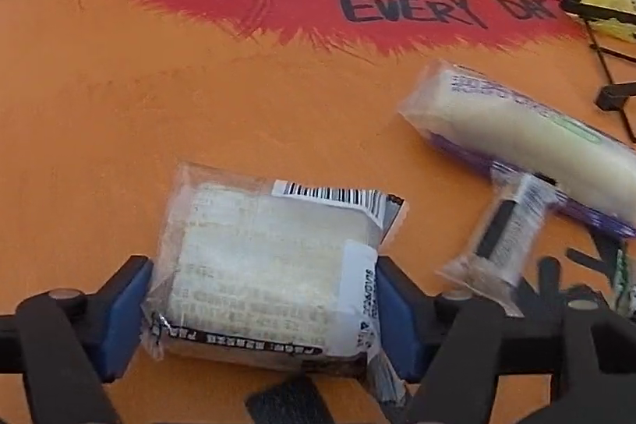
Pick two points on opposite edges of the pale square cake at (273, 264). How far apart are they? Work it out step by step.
Physical size ≈ 4.8 cm
Edges: (261, 367), (284, 180)
Size in the image = √((284 - 261)² + (367 - 180)²) = 188 px
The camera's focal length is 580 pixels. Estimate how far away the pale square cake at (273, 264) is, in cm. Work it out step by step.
Distance = focal length · physical size / size in the image = 580 · 4.8 / 188 = 14.8 cm
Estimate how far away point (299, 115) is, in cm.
23.9
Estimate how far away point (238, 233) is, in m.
0.141
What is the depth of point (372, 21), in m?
0.303
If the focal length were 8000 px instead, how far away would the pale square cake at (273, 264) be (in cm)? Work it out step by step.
Distance = focal length · physical size / size in the image = 8000 · 4.8 / 188 = 204.3 cm
